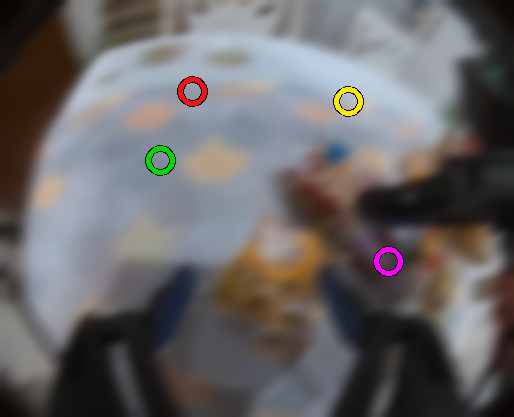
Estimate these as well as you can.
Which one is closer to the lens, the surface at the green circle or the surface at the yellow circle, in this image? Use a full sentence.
Comparing how far the surface at the green circle and the surface at the yellow circle are from the camera, the nearer is the surface at the green circle.
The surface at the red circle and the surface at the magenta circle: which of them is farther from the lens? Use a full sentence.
For the surface at the red circle versus the surface at the magenta circle, the deeper object is the surface at the red circle.
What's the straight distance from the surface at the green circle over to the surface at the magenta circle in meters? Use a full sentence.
The Euclidean distance from the surface at the green circle to the surface at the magenta circle measures 0.227 meters.
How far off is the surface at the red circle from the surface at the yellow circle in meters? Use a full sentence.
As the crow flies, the surface at the yellow circle to the surface at the red circle is 0.232 meters.
